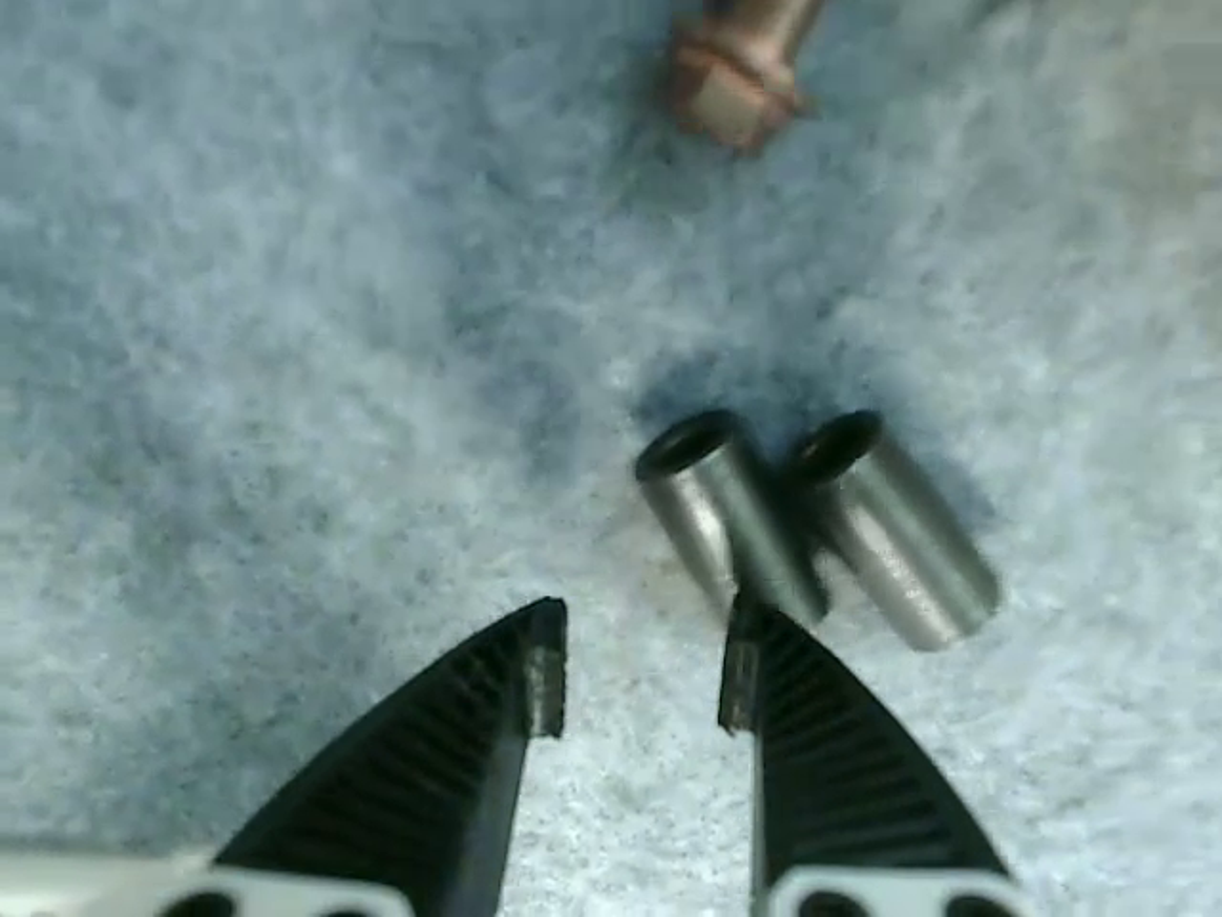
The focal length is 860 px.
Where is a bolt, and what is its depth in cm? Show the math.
Position in the image: (736, 94)
Edge pixels: (672, 61), (795, 78)
Apparent size = √((795 − 672)² + (78 − 61)²) = 124 px
Real size ≈ 1.5 cm
Distance from the camera = focal length × real size ÷ apparent size = 860 × 1.5 ÷ 124 = 10.4 cm
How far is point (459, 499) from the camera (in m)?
0.137
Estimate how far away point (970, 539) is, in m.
0.133
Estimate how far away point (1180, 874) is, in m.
0.167
